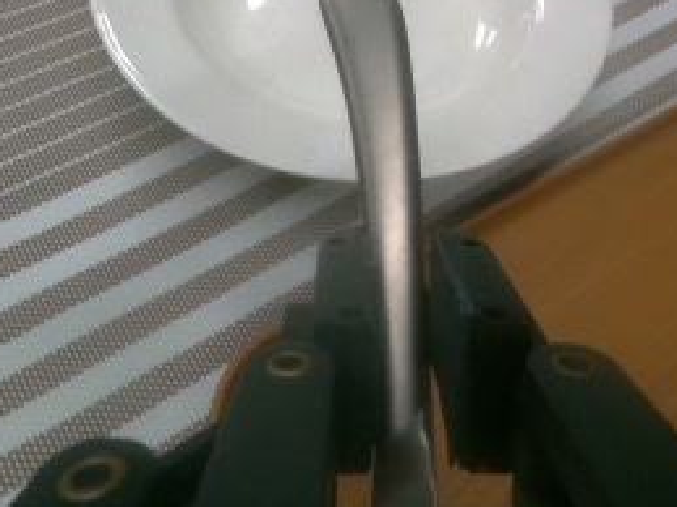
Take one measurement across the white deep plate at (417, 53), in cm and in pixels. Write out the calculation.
Real size ≈ 18.5 cm
Opposite edges: (111, 53), (605, 53)
Size in pixels = 605 - 111 = 494 px
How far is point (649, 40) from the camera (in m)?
0.27
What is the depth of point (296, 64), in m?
0.24
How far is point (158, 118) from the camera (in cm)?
23.2
